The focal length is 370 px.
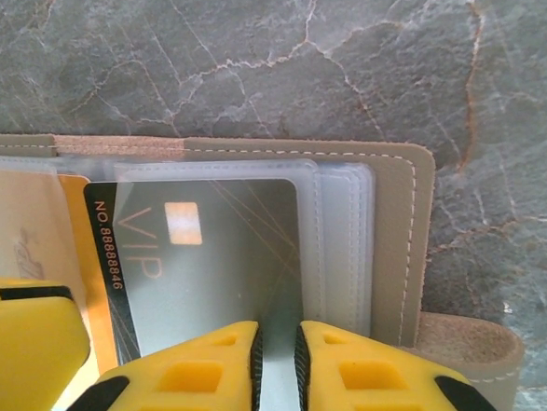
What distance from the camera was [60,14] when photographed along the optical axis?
0.097 m

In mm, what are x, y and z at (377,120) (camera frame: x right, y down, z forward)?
(23, -19, 79)

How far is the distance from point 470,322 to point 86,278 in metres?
0.102

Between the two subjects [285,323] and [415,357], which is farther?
[285,323]

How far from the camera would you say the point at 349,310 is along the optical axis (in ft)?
0.280

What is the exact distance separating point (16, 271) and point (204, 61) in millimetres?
96

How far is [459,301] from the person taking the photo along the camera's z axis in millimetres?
85

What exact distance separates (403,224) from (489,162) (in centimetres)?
2.2

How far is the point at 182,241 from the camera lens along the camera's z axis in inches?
3.55

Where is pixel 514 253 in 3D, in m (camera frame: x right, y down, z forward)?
(0.052, 0.010, 0.078)

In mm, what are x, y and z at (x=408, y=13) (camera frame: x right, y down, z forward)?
(27, -38, 71)

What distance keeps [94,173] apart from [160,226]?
2.4 centimetres

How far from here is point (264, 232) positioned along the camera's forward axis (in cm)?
8.4

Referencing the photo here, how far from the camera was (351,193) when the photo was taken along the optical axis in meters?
0.077

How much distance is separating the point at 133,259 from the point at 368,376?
64mm

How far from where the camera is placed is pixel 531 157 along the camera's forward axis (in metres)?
0.072

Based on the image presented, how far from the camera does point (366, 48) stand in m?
0.076

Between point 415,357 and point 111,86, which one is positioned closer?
point 415,357

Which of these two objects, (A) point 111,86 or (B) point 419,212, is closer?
(B) point 419,212

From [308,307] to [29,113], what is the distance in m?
0.100

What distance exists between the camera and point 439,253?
8.3 cm
